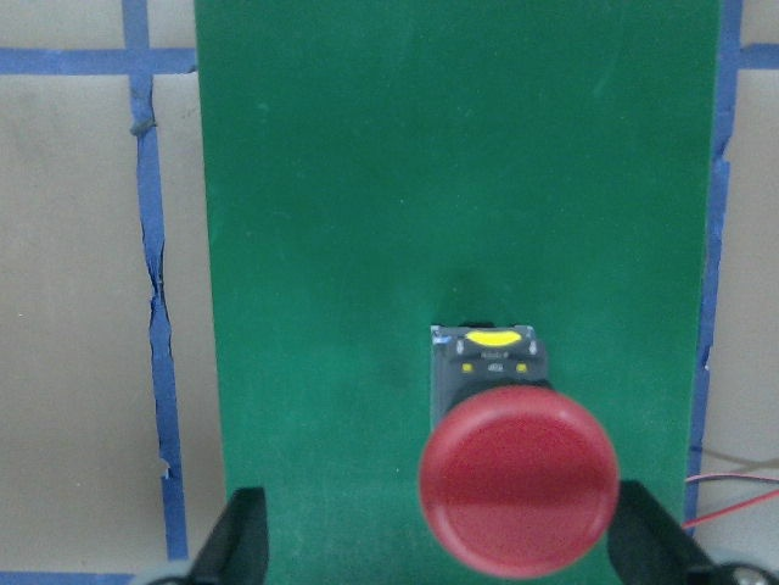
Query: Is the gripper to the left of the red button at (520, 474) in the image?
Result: yes
